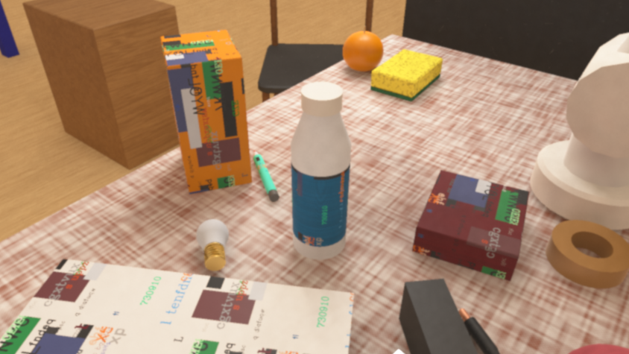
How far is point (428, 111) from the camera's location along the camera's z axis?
0.635 metres

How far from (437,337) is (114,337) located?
0.206 m

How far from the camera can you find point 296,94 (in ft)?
2.205

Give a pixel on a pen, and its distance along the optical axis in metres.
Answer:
[266,177], 0.497 metres

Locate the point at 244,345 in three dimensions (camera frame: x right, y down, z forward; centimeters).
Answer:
(-4.4, 10.7, 31.1)

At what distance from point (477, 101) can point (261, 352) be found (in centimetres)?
48.1

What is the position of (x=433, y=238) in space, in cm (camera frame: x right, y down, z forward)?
(9.9, 5.1, 40.8)

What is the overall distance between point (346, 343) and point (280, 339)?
4.2cm

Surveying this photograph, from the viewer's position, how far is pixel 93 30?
172.7 cm

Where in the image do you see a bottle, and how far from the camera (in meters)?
[320,173], 0.365 meters

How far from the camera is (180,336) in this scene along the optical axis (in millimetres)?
316

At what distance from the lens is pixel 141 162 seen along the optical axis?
2.116 metres

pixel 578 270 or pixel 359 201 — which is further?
pixel 359 201

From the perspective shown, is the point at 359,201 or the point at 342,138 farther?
the point at 359,201

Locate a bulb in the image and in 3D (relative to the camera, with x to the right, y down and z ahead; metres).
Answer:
(213,243), at (-0.083, 0.054, 0.402)

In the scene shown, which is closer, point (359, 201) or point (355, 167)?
point (359, 201)

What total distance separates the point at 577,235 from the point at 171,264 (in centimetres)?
34.7

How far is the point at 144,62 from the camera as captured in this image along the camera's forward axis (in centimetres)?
194.4

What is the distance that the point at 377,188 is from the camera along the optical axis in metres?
0.500

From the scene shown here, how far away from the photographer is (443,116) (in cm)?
62.4
